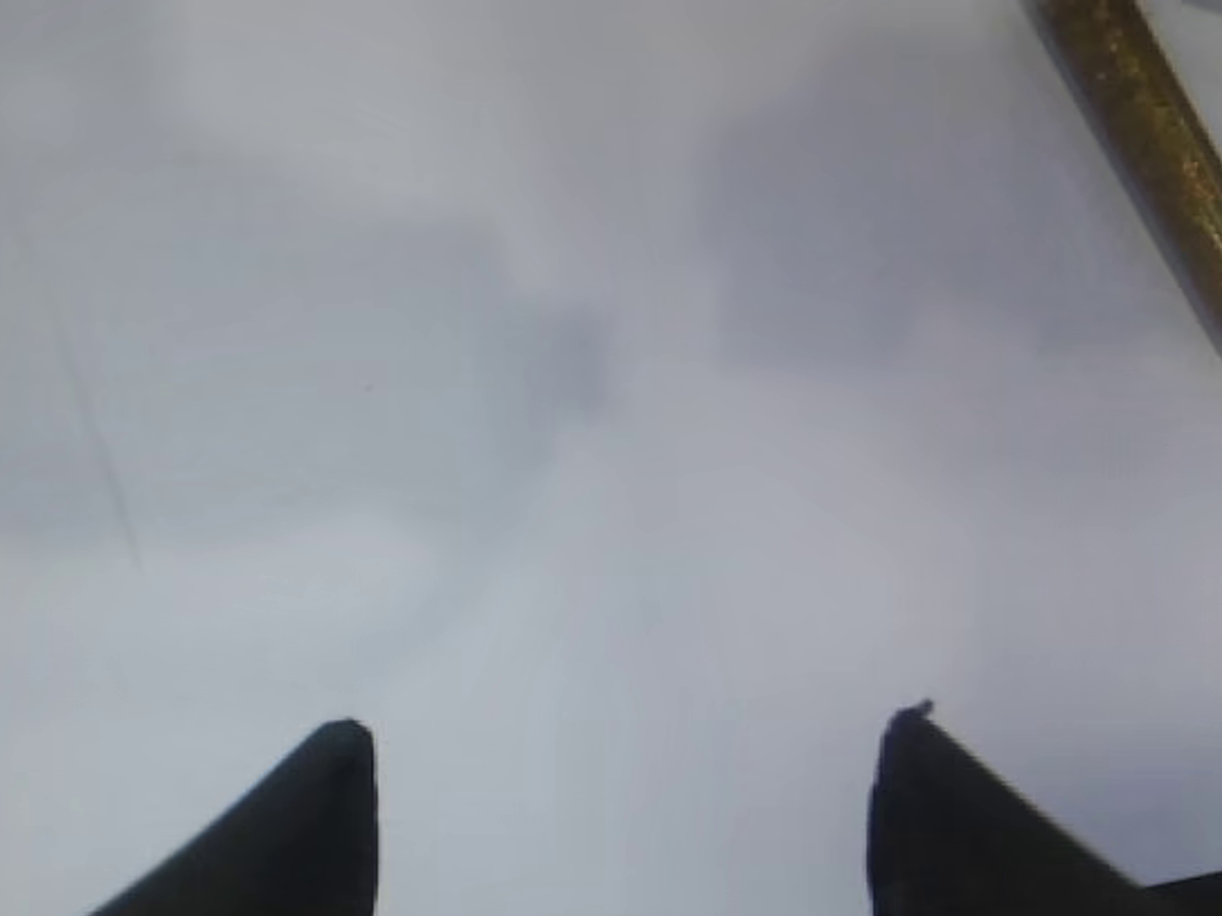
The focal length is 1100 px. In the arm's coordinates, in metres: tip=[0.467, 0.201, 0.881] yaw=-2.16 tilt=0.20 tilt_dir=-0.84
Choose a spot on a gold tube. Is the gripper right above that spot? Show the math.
Gold tube: at (1112, 61)
Where the gripper would land: (592, 570)
Error right in the picture: about 0.094 m
Error up in the picture: about 0.098 m
Picture right, in the arm's axes = (cos(yaw), sin(yaw)) = (cos(-2.16), sin(-2.16)) = (-0.556, -0.831)
Picture up, in the arm's axes = (-sin(yaw), cos(yaw)) = (0.831, -0.556)
Move = error right * picture right + error up * picture up = 0.094 * (-0.556, -0.831) + 0.098 * (0.831, -0.556) = (0.029, -0.133) m
Target = tip + move = (0.467, 0.201) + (0.029, -0.133) = (0.496, 0.068) m
Length of the move = sqrt(0.029^2 + (-0.133)^2) = 0.136 m
Lined up (within 0.02 m)? 0.136 >= 0.02, so no
